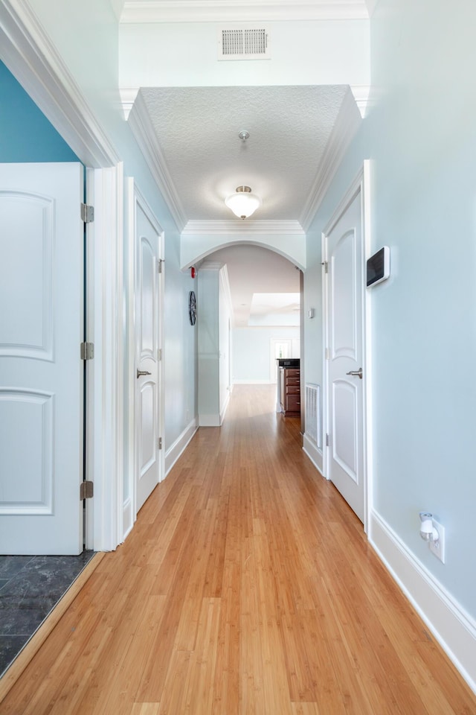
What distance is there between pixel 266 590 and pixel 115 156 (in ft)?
6.94

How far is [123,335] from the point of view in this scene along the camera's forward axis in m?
1.67

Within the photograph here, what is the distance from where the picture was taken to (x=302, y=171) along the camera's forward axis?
2398mm

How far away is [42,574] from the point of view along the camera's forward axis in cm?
139

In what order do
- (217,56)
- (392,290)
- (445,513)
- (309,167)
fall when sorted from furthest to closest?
(309,167) → (217,56) → (392,290) → (445,513)

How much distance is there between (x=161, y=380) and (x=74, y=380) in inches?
38.0

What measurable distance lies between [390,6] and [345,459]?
2397mm

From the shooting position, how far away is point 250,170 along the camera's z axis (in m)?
2.40

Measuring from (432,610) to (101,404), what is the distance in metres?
1.57

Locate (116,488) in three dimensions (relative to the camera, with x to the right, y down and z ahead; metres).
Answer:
(-0.61, 0.66, 1.58)

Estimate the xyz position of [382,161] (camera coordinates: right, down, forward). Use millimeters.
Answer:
(687, -930, 1485)

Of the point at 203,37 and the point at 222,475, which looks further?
the point at 222,475

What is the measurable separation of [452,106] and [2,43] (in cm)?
138

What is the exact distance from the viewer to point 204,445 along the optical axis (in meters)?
3.57

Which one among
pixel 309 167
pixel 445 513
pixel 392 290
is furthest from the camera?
pixel 309 167

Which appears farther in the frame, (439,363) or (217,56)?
(217,56)

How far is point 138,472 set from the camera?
6.32 feet

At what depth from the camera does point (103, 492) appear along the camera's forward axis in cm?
155

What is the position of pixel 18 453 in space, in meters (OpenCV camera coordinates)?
(-1.07, 0.47, 1.52)

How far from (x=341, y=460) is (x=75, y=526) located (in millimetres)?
1676

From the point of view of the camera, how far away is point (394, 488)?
1405 millimetres

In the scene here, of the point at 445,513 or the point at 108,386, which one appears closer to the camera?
the point at 445,513

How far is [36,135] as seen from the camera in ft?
5.29
